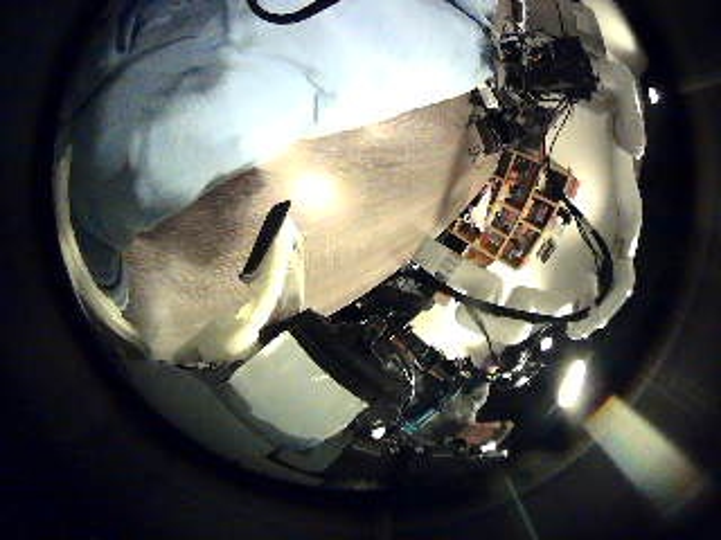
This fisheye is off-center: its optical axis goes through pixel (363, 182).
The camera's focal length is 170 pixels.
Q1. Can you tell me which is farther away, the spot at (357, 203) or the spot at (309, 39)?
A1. spot at (357, 203)

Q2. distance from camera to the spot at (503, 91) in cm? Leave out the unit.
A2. 20.4

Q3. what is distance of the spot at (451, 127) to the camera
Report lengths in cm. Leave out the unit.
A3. 21.1

